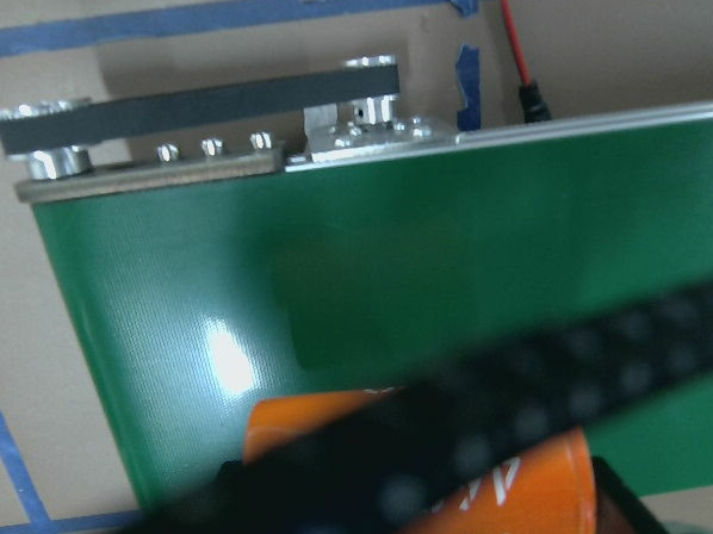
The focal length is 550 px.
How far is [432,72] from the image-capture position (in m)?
0.226

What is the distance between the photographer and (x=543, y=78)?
0.751ft

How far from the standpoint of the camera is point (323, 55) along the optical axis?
0.727 feet

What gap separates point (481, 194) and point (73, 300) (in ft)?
0.433

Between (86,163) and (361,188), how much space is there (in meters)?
0.083

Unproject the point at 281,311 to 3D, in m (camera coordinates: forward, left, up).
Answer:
(0.180, 0.024, -0.015)

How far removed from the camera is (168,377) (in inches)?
7.30

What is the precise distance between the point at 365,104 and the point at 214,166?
0.056 m

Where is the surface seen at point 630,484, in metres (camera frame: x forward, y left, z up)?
(0.216, -0.108, -0.086)

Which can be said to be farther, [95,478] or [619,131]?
[95,478]

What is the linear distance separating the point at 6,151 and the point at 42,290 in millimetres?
107

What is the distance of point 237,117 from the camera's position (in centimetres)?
17.4

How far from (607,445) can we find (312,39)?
19.3cm

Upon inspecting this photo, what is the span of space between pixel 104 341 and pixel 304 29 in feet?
0.451

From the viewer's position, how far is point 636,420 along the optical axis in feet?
0.666

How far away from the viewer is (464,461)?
0.442 ft

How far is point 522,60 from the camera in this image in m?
0.225

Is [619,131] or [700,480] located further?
[700,480]

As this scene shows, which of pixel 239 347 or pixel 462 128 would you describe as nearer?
pixel 239 347

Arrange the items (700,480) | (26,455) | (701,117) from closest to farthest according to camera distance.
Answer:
(701,117) → (700,480) → (26,455)

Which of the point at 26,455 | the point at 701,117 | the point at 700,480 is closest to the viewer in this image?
the point at 701,117

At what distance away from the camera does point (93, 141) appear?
0.165m

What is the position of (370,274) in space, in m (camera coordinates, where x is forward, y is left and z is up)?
(0.177, -0.004, -0.002)
